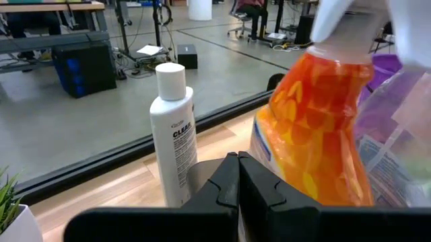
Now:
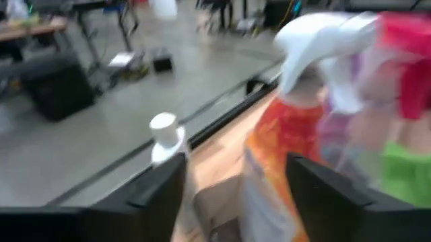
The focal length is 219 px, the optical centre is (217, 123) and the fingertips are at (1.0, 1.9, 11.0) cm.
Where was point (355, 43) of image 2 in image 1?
out of view
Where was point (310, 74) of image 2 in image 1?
[364, 10]
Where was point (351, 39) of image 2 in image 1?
out of view
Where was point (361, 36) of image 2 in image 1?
out of view
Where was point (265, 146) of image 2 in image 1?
[279, 118]
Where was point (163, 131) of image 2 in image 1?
[169, 79]
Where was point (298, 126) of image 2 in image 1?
[331, 90]
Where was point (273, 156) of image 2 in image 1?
[288, 132]
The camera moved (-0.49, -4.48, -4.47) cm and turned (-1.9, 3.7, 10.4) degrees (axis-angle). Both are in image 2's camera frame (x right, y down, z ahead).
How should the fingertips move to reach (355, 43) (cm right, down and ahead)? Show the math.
In image 1: out of view, so can't triangulate
Estimated depth ≈ 15.5 cm
Right of the camera = (x - centre x) × depth / focal length = (355 - 217) × 15.5 / 219 = 9.8 cm
Down from the camera = (y - centre y) × depth / focal length = (43 - 123) × 15.5 / 219 = -5.7 cm
Offset = (right, down, depth) - fingertips = (9.8, -5.7, 15.5) - (1.0, 1.9, 11.0) = (8.8, -7.6, 4.5) cm
Between the fingers? no
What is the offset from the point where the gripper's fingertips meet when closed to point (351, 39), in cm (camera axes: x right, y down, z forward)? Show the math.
In image 1: out of view, so can't triangulate
Estimated depth ≈ 15.5 cm
Right of the camera = (x - centre x) × depth / focal length = (351 - 217) × 15.5 / 219 = 9.5 cm
Down from the camera = (y - centre y) × depth / focal length = (39 - 123) × 15.5 / 219 = -5.9 cm
Offset = (right, down, depth) - fingertips = (9.5, -5.9, 15.5) - (1.0, 1.9, 11.0) = (8.5, -7.8, 4.5) cm
Between the fingers? no
